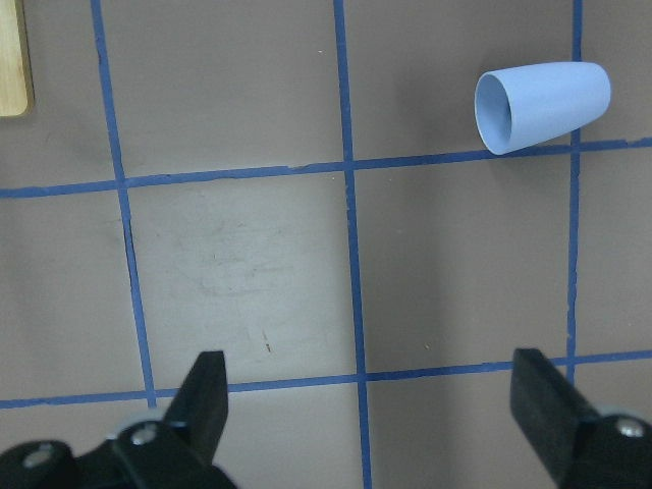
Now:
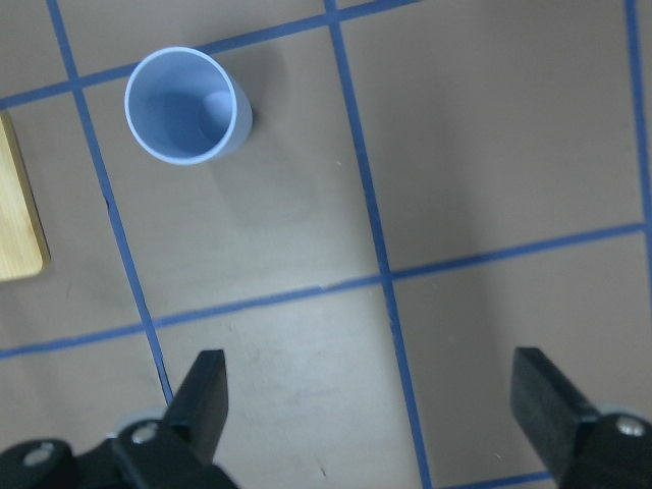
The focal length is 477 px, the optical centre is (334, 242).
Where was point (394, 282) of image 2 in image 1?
[355, 171]
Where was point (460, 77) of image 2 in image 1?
out of view
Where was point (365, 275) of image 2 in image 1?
[330, 160]
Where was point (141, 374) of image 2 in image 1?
[106, 231]
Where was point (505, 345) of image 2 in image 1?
[446, 243]
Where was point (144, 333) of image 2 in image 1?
[115, 191]
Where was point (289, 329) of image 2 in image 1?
[255, 204]
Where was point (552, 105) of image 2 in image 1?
[512, 29]
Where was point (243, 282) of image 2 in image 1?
[218, 153]
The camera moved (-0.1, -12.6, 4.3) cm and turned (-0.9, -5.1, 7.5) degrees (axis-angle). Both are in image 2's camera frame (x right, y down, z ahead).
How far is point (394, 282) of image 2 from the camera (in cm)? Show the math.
Same point in image 1: (355, 171)
Lens distortion: small
Without the rotation = (355, 171) rotated by (0.9, 5.1, -7.5) degrees = (388, 158)
Disparity in y = 158 - 282 = -124 px
Pixels from centre = 158 - 242 = -84 px
Depth = (focal length * move down - pixels from centre * move ahead) / disparity = (477 * (-12.6) - (-84) * 4.3) / (-124) = (-6010.2 - (-361.2)) / (-124) = -5649 / (-124) = 45.6 cm
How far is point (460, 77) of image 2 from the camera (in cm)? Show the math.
Same point in image 1: out of view, so can't triangulate
Depth by eye ≈ 41.5 cm
